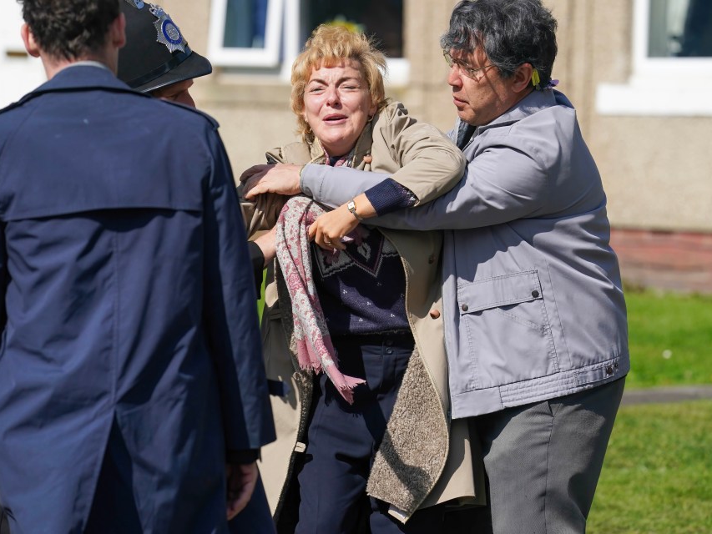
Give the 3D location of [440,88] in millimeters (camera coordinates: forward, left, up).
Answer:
(20723, -769, 1632)

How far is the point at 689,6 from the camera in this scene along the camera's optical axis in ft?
65.4

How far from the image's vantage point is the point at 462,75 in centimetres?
645

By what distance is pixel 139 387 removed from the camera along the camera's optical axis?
4.63 metres

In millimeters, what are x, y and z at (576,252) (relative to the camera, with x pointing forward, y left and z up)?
(6292, -610, 40)

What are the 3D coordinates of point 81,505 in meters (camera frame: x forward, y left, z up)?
(4.58, 0.55, -0.48)

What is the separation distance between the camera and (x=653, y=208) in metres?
19.5

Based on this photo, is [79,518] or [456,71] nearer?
[79,518]

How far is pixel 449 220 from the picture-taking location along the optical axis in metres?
6.20

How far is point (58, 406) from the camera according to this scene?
15.1 ft

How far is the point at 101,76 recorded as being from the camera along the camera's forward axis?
4.79m

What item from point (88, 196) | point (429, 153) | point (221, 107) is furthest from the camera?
point (221, 107)

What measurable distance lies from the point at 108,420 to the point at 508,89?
221 centimetres

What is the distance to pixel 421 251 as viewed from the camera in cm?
644

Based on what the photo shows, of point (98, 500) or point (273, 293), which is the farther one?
point (273, 293)

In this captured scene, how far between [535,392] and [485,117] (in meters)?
0.85

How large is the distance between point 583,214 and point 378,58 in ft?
2.83

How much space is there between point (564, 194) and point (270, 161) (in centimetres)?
112

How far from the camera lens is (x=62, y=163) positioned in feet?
15.1

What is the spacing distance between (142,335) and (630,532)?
5.27 m

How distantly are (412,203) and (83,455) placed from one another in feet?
5.88

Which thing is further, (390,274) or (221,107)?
(221,107)

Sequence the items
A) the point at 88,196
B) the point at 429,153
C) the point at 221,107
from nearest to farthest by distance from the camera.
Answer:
the point at 88,196
the point at 429,153
the point at 221,107
